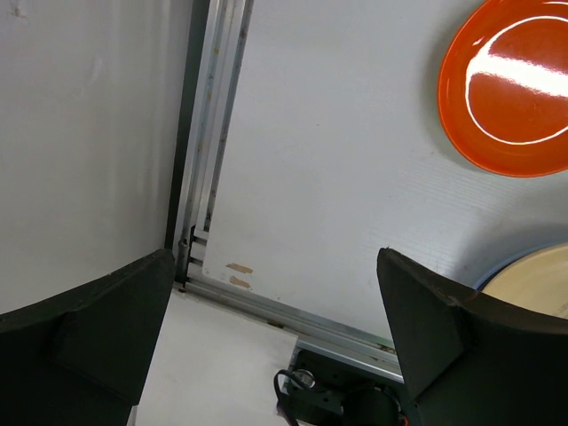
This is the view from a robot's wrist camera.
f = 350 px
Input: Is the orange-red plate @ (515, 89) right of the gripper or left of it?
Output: The answer is right.
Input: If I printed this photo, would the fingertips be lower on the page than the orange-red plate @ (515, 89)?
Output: Yes.
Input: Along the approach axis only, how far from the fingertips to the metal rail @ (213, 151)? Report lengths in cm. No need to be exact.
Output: I'd say 22cm.
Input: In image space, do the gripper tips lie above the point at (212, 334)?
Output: Yes.
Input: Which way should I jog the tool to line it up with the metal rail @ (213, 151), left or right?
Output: For the metal rail @ (213, 151), it's left.
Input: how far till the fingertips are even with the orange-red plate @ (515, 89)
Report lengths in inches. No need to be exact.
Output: That'd be 7in.
